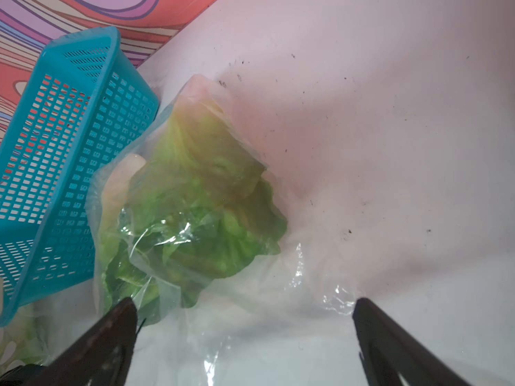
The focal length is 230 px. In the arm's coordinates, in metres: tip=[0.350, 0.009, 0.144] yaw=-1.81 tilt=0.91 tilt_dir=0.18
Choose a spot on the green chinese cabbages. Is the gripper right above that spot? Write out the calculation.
Green chinese cabbages: pixel (204, 204)
Where the gripper would land: (315, 288)
Error right in the picture ≈ -0.055 m
Error up in the picture ≈ 0.057 m
Picture right, in the arm's axes = (cos(yaw), sin(yaw)) = (cos(-1.81), sin(-1.81)) = (-0.237, -0.972)
Picture up, in the arm's axes = (-sin(yaw), cos(yaw)) = (0.972, -0.237)
Move = error right × picture right + error up × picture up = -0.055 × (-0.237, -0.972) + 0.057 × (0.972, -0.237) = (0.068, 0.040) m
New position = tip + move = (0.350, 0.009) + (0.068, 0.040) = (0.418, 0.049) m
Length of the move = √(0.068² + 0.040²) = 0.079 m
Lined up (within 0.02 m)? 0.079 ≥ 0.02, so no
